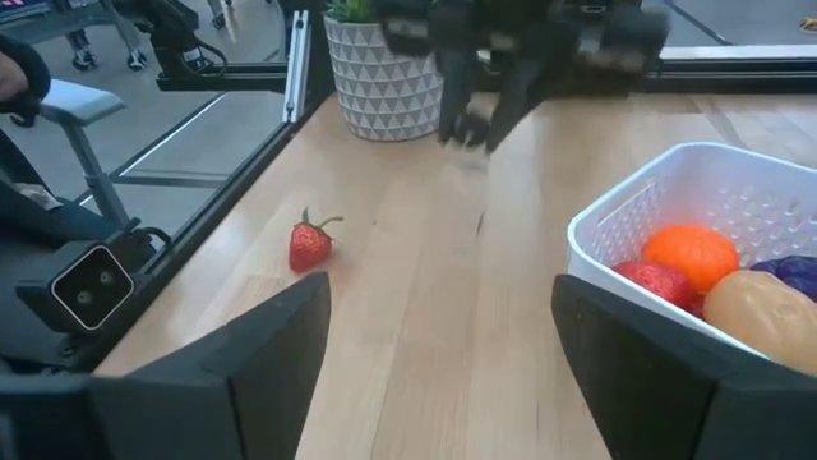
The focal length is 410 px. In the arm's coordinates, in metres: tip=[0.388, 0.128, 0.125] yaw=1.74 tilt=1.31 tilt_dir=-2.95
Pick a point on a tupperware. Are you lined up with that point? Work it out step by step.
Tupperware: at (640, 210)
Where the gripper would land if lowered vertically: below the image
Gap right in the image ≈ 0.126 m
Gap up in the image ≈ 0.132 m
Image right, in the arm's axes = (cos(yaw), sin(yaw)) = (cos(1.74), sin(1.74)) = (-0.168, 0.986)
Image up, in the arm's axes = (-sin(yaw), cos(yaw)) = (-0.986, -0.168)
Move = gap right × image right + gap up × image up = 0.126 × (-0.168, 0.986) + 0.132 × (-0.986, -0.168) = (-0.151, 0.102) m
New position = tip + move = (0.388, 0.128) + (-0.151, 0.102) = (0.237, 0.230) m
Length of the move = √((-0.151)² + 0.102²) = 0.182 m
Lined up (within 0.02 m)? 0.182 ≥ 0.02, so no
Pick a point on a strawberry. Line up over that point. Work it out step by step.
Strawberry: at (308, 243)
Where the gripper would land if lowered vertically: below the image
Gap right in the image ≈ -0.093 m
Gap up in the image ≈ 0.165 m
Image right, in the arm's axes = (cos(yaw), sin(yaw)) = (cos(1.74), sin(1.74)) = (-0.168, 0.986)
Image up, in the arm's axes = (-sin(yaw), cos(yaw)) = (-0.986, -0.168)
Move = gap right × image right + gap up × image up = -0.093 × (-0.168, 0.986) + 0.165 × (-0.986, -0.168) = (-0.147, -0.119) m
New position = tip + move = (0.388, 0.128) + (-0.147, -0.119) = (0.241, 0.009) m
Length of the move = √((-0.147)² + (-0.119)²) = 0.189 m
Lined up before the move (within 0.02 m)? 0.189 ≥ 0.02, so no
